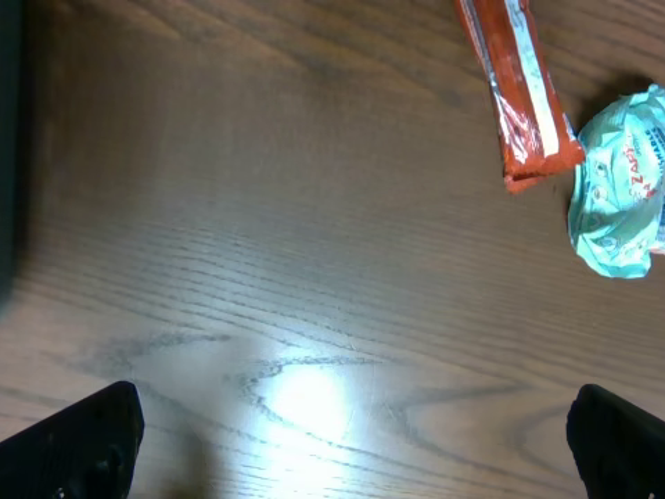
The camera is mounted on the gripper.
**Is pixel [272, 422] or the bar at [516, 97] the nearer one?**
The bar at [516, 97] is closer.

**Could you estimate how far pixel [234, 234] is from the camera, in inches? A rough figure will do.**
It's about 12 inches away.

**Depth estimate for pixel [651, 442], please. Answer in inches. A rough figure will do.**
Roughly 3 inches from the viewpoint.

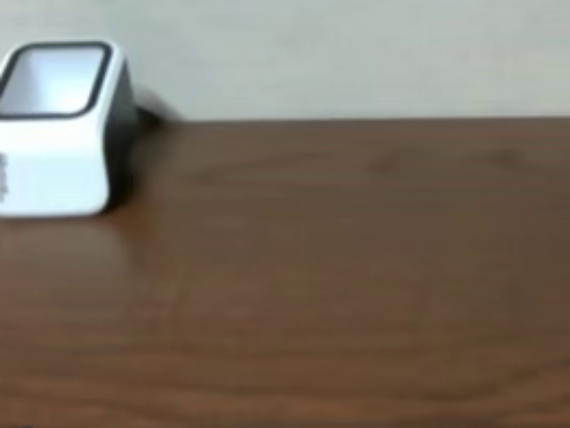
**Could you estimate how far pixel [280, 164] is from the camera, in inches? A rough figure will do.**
It's about 22 inches away.

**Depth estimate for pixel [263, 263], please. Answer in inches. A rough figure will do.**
Roughly 17 inches from the viewpoint.

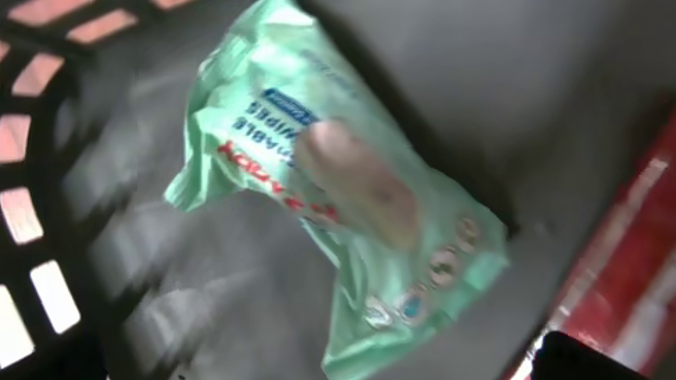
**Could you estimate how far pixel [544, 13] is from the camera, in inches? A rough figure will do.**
It's about 6 inches away.

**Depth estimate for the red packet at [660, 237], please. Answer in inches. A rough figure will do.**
Roughly 6 inches from the viewpoint.

